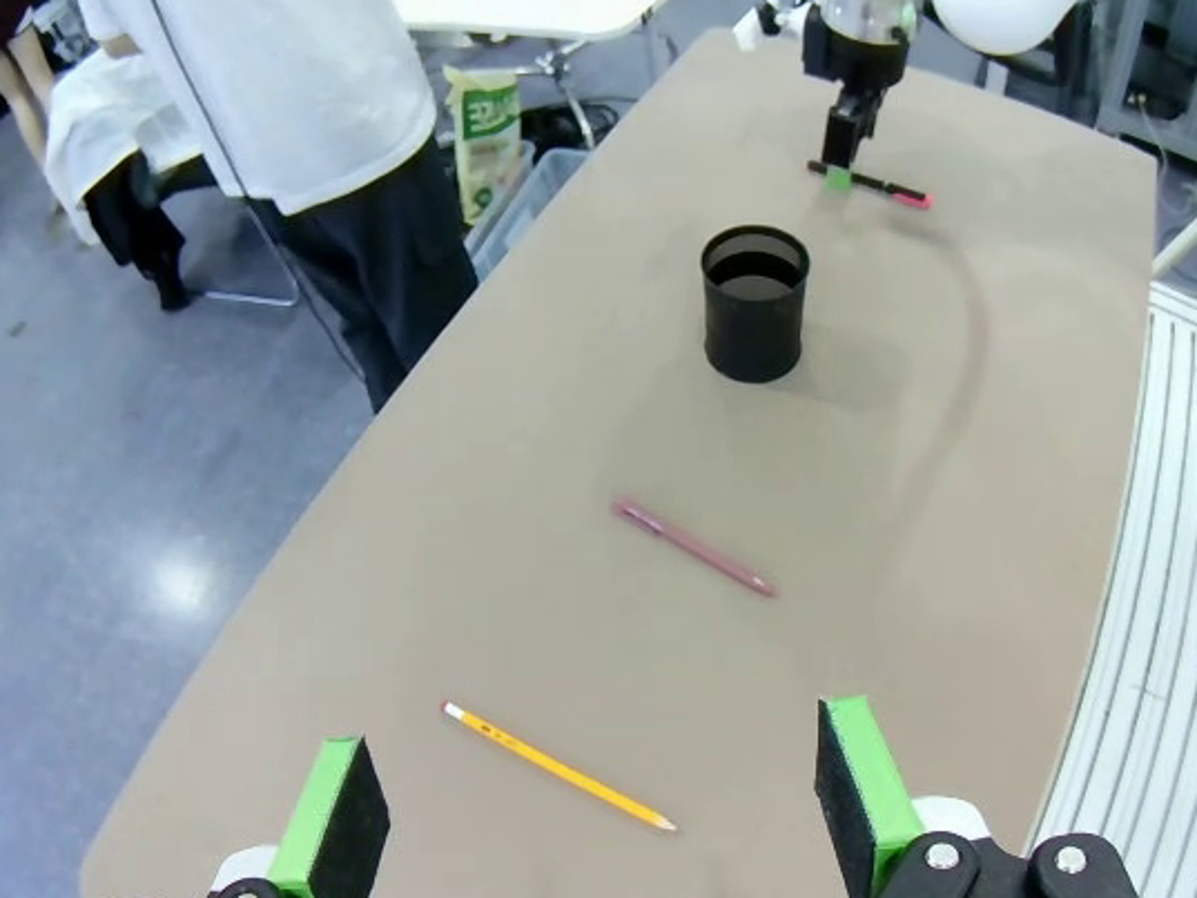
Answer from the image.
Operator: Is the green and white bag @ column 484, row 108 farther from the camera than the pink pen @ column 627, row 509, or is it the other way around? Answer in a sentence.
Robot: The green and white bag is deeper.
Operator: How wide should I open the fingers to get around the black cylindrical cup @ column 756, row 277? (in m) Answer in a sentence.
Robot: I'd say 0.071 metres.
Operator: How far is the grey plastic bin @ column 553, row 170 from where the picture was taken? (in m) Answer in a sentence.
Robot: It's about 2.030 metres away.
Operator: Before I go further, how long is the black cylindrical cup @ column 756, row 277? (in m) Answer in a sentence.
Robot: It measures roughly 0.127 metres.
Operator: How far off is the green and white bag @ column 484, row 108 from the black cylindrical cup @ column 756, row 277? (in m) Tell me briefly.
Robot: Somewhere around 1.482 metres.
